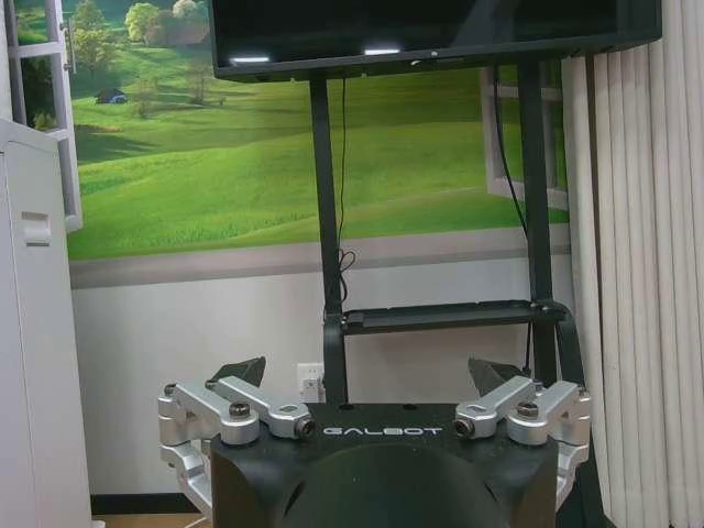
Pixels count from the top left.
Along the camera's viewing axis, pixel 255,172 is 1.2 m out.
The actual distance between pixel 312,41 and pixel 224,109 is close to 0.4 m.
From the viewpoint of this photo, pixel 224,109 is 1.2 m away.
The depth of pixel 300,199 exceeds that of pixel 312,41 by 0.3 m.
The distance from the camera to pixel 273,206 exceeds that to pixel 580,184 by 0.2 m.
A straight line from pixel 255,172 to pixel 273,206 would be 0.1 m long.
